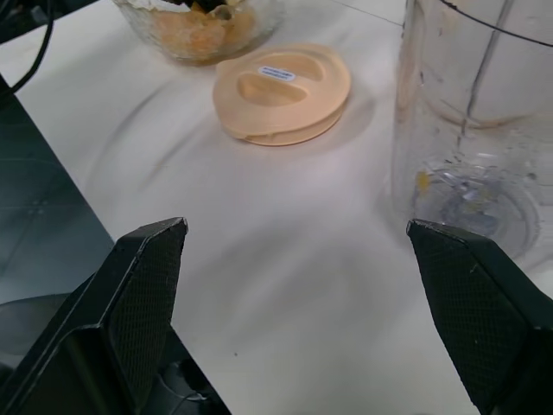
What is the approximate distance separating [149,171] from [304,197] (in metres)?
0.139

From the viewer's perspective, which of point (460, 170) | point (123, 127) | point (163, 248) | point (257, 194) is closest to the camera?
point (163, 248)

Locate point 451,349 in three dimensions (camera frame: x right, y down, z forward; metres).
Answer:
(0.041, 0.033, 0.078)

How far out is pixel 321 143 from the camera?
0.942 ft

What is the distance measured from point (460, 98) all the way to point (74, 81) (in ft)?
1.393

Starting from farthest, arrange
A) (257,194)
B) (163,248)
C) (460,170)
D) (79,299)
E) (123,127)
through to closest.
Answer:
(123,127), (257,194), (460,170), (163,248), (79,299)

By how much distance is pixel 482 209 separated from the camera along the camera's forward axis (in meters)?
0.162

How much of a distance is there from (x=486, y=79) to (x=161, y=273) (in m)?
0.113

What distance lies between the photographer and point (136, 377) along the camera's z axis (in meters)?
0.064

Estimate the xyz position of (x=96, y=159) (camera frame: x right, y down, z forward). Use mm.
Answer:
(-165, -45, 318)

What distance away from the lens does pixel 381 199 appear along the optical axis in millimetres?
248

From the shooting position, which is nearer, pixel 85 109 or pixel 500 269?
pixel 500 269

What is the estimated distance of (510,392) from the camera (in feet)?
0.199

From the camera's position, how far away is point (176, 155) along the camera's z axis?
0.996 feet

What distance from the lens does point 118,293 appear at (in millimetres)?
60

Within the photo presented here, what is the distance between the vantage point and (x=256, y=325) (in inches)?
8.21

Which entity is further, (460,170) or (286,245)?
(286,245)

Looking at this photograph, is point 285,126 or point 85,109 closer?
point 285,126

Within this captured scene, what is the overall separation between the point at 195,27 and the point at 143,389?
0.354 metres

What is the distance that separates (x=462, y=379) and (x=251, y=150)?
245mm

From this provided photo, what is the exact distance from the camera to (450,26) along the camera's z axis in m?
0.105

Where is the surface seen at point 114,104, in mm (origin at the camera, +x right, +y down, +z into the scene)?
(-169, -111, 363)

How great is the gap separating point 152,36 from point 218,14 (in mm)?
76
